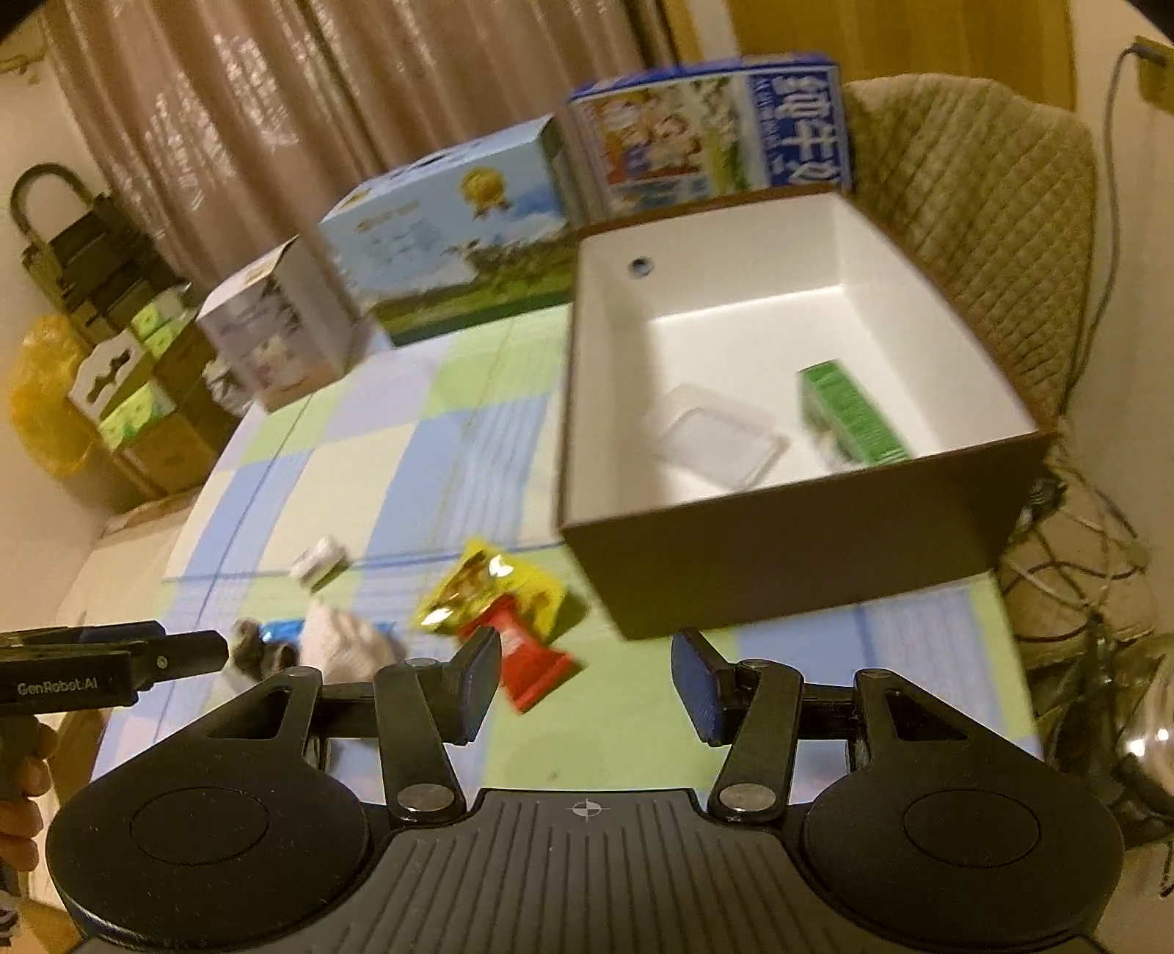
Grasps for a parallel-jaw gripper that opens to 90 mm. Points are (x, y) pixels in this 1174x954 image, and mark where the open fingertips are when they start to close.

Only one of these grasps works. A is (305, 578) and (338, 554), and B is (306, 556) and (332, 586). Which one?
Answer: B

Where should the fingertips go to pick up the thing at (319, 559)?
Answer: [[291, 591], [354, 539]]

